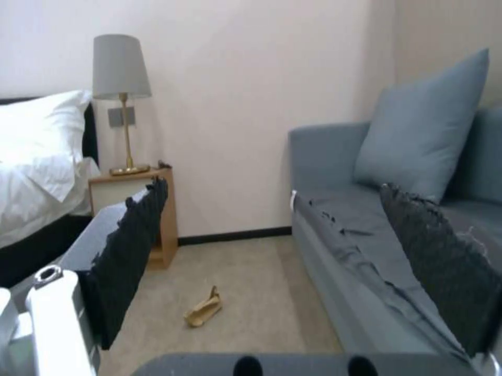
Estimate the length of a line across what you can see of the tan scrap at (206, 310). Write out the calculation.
True size ≈ 7.5 cm
Edge pixels: (199, 303), (212, 316)
Size in the image = sqrt((212 - 199)^2 + (316 - 303)^2) = 18 px
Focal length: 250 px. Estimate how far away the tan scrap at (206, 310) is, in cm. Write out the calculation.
Depth = focal length * true size / size in the image = 250 * 7.5 / 18 = 104.2 cm
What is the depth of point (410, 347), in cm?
44.7
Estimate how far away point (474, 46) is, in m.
1.174
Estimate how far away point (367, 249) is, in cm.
69.8
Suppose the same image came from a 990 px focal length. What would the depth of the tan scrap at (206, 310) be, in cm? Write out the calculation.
Depth = focal length * true size / size in the image = 990 * 7.5 / 18 = 412.5 cm
